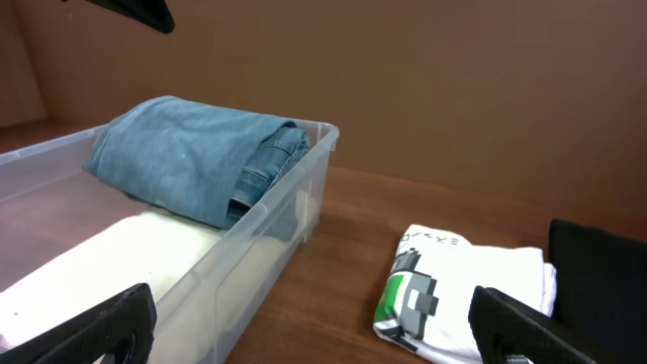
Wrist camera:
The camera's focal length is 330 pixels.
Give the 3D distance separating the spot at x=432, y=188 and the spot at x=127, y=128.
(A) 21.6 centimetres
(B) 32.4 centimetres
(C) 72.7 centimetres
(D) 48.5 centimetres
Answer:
(D) 48.5 centimetres
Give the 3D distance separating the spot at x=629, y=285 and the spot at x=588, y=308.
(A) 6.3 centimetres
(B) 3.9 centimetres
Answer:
(A) 6.3 centimetres
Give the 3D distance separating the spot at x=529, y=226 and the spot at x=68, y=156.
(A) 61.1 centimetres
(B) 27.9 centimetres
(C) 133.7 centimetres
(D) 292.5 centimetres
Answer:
(A) 61.1 centimetres
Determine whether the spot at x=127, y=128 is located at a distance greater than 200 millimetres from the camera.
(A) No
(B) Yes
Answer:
(B) Yes
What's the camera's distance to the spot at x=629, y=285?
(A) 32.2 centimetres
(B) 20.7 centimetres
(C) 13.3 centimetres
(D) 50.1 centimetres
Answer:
(A) 32.2 centimetres
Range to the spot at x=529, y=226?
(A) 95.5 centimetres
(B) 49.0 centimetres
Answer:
(B) 49.0 centimetres
